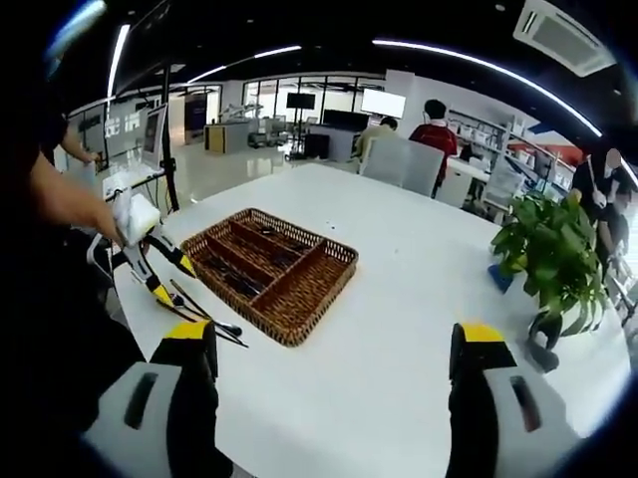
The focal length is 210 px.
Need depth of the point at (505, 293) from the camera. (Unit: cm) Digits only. 47.1
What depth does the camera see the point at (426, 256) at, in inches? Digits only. 24.2
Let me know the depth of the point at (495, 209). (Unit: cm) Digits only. 199.9
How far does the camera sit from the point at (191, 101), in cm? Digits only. 453.9
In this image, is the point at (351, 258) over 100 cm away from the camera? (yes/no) No
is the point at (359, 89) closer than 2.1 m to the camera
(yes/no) No
